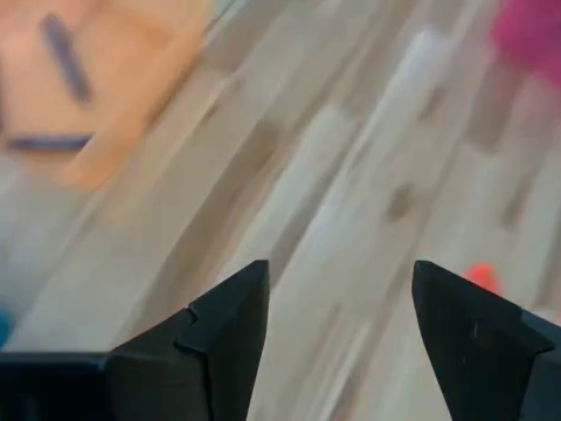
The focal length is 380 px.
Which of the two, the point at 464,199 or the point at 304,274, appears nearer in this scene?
the point at 304,274

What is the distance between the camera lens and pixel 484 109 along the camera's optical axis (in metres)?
0.39

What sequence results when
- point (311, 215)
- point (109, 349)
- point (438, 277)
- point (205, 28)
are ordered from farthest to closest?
point (205, 28), point (311, 215), point (109, 349), point (438, 277)

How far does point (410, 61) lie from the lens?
39.2 cm

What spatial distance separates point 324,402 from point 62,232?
0.815ft

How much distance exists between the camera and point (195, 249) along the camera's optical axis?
0.32 m

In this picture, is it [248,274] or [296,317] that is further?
[296,317]

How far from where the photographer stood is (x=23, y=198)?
0.32 metres

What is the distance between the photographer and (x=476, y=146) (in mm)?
373

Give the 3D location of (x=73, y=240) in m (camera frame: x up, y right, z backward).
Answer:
(-0.024, -0.163, -0.313)

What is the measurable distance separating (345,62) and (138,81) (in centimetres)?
19.9

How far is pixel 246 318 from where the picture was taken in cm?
7.8

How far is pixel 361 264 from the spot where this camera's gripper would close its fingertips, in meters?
0.23

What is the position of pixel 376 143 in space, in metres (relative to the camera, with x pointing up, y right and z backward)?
(0.065, 0.094, -0.362)

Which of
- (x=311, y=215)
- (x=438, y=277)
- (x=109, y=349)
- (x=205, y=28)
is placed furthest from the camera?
(x=205, y=28)

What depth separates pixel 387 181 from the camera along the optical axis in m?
0.35

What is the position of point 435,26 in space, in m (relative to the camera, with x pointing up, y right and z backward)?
(0.205, 0.173, -0.408)

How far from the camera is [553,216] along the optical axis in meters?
0.36

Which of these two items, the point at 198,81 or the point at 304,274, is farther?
the point at 198,81

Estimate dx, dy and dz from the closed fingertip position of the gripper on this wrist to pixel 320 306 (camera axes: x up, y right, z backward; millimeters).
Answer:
(-61, 15, -209)

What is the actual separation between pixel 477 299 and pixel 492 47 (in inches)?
17.21

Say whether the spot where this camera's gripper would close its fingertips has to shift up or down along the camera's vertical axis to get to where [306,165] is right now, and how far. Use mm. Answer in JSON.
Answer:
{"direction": "up", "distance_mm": 61}

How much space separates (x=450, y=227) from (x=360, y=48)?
0.20 m

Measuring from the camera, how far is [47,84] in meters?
0.34

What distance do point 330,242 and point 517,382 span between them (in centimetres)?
27.3

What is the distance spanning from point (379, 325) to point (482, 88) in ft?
0.91

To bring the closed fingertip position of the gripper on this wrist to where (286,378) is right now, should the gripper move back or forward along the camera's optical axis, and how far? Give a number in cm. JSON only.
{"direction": "forward", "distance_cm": 19.2}
